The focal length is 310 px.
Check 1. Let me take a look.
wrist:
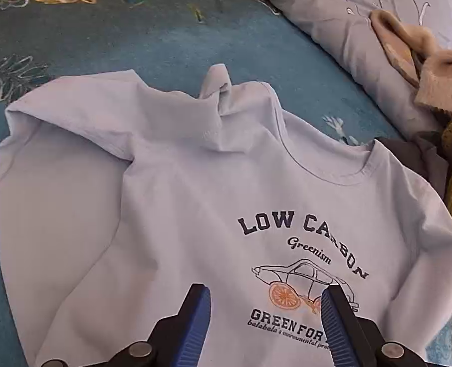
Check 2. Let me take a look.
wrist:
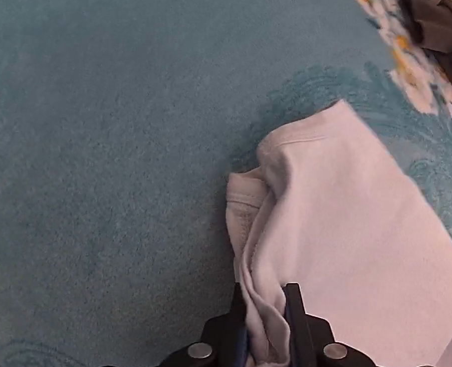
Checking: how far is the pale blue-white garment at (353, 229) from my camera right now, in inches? About 5.7 inches from the camera.
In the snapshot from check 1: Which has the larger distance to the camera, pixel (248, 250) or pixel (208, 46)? Pixel (208, 46), I'd say.
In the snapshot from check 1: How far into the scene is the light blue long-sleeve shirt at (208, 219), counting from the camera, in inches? The camera is 8.8 inches from the light blue long-sleeve shirt at (208, 219).
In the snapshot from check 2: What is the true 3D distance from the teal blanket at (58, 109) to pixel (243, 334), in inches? Approximately 4.6 inches.
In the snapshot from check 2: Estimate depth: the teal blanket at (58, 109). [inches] It's about 4.7 inches away.
